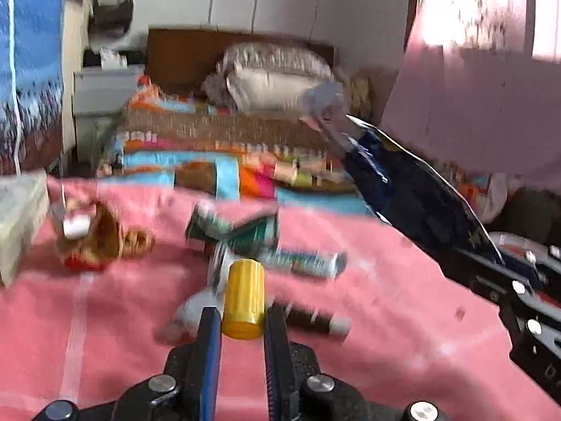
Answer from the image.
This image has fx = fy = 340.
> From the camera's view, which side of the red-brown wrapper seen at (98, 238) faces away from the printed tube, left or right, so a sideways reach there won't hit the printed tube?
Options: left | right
left
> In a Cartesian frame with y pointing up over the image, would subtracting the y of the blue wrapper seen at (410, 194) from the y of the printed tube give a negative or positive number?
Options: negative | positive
negative
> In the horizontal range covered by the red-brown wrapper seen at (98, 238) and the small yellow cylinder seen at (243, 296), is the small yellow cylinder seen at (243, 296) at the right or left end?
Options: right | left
right
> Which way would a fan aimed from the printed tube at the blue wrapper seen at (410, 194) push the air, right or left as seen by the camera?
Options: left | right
right
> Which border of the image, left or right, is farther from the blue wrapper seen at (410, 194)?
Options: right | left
left
